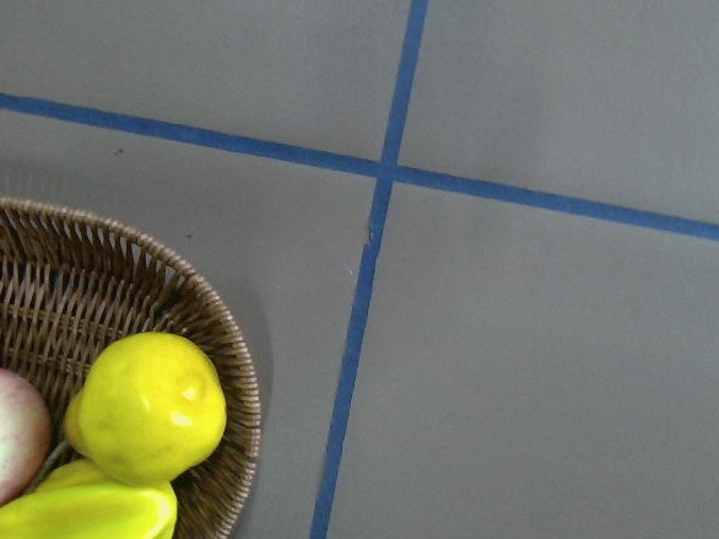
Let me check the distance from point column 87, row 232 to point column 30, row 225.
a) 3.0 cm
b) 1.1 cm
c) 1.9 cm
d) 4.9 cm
a)

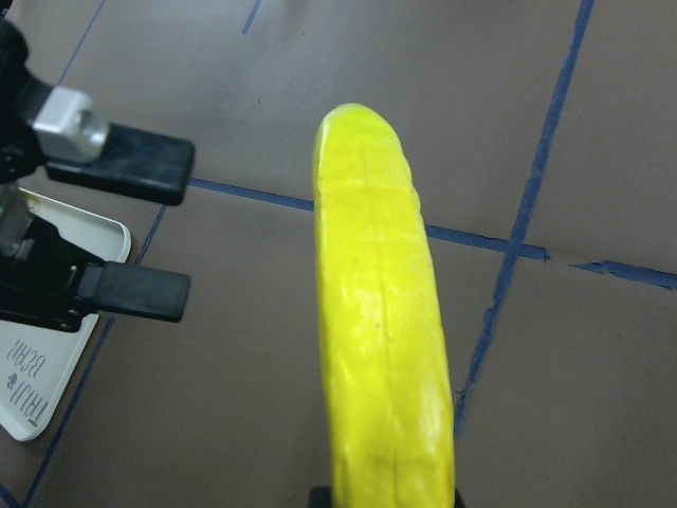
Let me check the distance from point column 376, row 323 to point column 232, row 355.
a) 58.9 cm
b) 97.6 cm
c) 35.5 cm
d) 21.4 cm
c)

